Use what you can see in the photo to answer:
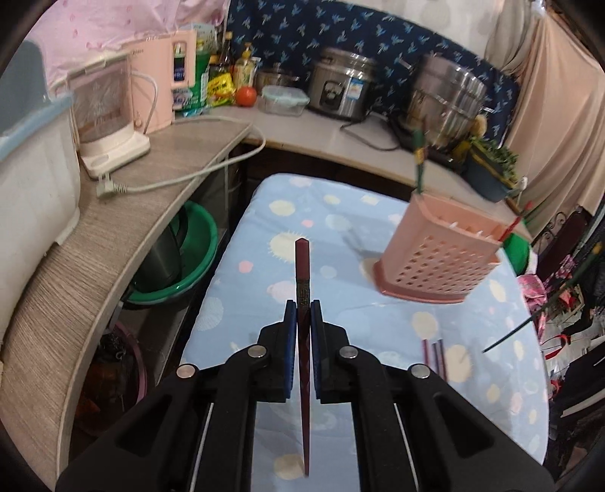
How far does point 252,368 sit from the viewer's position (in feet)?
0.22

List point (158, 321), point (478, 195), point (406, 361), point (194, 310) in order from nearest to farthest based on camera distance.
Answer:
point (406, 361), point (158, 321), point (194, 310), point (478, 195)

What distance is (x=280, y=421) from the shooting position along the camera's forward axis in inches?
7.47

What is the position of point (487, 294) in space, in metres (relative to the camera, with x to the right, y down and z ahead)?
(0.378, 0.100, 0.358)

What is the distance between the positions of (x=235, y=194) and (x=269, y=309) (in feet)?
1.81

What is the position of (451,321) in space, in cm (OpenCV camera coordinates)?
(23.7, 12.3, 30.4)

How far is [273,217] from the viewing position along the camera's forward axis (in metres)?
0.40

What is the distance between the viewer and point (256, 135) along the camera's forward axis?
1.676 ft

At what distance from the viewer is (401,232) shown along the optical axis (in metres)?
0.29

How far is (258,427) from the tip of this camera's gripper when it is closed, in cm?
16.5

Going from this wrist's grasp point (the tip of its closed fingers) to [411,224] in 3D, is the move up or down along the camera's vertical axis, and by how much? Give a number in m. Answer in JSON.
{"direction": "up", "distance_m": 0.060}

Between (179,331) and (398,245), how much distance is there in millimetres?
506

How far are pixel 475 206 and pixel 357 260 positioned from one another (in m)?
0.50

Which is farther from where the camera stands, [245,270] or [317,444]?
[245,270]

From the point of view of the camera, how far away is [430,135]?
63.5 centimetres

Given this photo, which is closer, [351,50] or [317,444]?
[317,444]

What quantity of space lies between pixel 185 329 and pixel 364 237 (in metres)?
0.47

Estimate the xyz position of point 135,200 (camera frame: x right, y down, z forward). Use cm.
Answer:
(-24.1, -6.4, 26.5)

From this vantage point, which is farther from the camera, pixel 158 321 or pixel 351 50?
pixel 351 50

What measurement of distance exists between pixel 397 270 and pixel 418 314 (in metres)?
0.09

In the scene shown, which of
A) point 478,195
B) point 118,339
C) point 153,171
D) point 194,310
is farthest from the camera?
point 478,195

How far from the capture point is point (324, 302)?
0.985ft

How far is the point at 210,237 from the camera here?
54.4cm

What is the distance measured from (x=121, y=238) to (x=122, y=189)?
92 millimetres

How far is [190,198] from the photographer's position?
2.084 ft

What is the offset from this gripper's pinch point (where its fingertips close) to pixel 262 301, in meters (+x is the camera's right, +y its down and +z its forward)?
(-0.051, 0.036, 0.154)

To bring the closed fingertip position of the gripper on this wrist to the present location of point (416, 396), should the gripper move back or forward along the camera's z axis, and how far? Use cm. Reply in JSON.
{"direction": "back", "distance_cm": 8.1}
